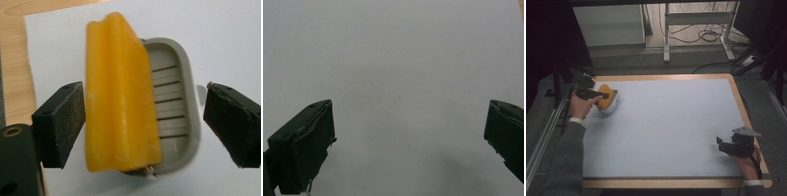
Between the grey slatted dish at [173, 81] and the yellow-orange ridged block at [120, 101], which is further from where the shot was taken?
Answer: the grey slatted dish
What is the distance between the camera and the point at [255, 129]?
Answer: 7.1 cm
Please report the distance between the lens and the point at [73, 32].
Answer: 23.8 cm
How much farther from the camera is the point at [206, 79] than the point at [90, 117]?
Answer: 12.2 cm
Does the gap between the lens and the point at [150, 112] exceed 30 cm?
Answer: no
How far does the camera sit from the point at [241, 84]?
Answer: 22.0 cm
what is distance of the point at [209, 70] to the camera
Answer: 22.4 cm
